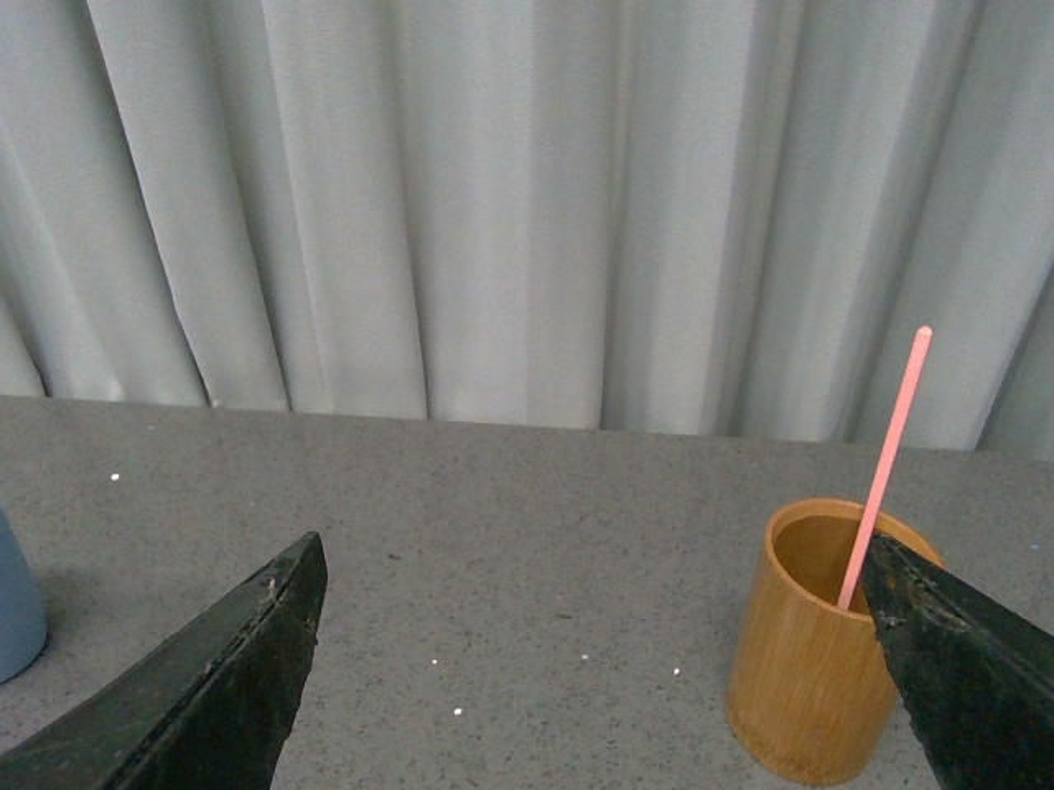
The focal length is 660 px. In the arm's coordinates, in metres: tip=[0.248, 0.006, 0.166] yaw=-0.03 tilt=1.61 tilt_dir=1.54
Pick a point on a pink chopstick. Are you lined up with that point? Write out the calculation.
Pink chopstick: at (888, 463)
Going straight down, the gripper lands: below the picture
Error right in the picture ≈ 0.166 m
Error up in the picture ≈ 0.194 m
Picture right, in the arm's axes = (cos(yaw), sin(yaw)) = (cos(-0.03), sin(-0.03)) = (1.000, -0.030)
Picture up, in the arm's axes = (-sin(yaw), cos(yaw)) = (0.030, 1.000)
Move = error right × picture right + error up × picture up = 0.166 × (1.000, -0.030) + 0.194 × (0.030, 1.000) = (0.172, 0.189) m
Goal = tip + move = (0.248, 0.006) + (0.172, 0.189) = (0.420, 0.195) m
Distance to move = √(0.172² + 0.189²) = 0.256 m
Lined up (within 0.02 m)? 0.256 ≥ 0.02, so no
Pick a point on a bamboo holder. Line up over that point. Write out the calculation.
Bamboo holder: at (824, 644)
Going straight down, the gripper lands: below the picture
Error right in the picture ≈ 0.118 m
Error up in the picture ≈ 0.129 m
Picture right, in the arm's axes = (cos(yaw), sin(yaw)) = (cos(-0.03), sin(-0.03)) = (1.000, -0.030)
Picture up, in the arm's axes = (-sin(yaw), cos(yaw)) = (0.030, 1.000)
Move = error right × picture right + error up × picture up = 0.118 × (1.000, -0.030) + 0.129 × (0.030, 1.000) = (0.122, 0.125) m
Goal = tip + move = (0.248, 0.006) + (0.122, 0.125) = (0.370, 0.131) m
Distance to move = √(0.122² + 0.125²) = 0.175 m
Lined up already (within 0.02 m)? 0.175 ≥ 0.02, so no
